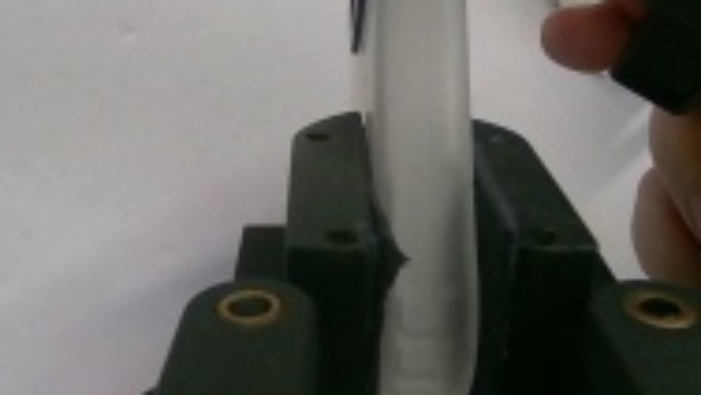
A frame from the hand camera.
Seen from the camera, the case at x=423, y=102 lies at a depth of 9.5 cm.
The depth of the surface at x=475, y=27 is 32.3 cm.
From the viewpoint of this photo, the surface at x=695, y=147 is 16.1 cm away.
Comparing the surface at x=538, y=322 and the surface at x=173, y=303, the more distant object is the surface at x=173, y=303.
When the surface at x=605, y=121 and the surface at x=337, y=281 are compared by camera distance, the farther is the surface at x=605, y=121.
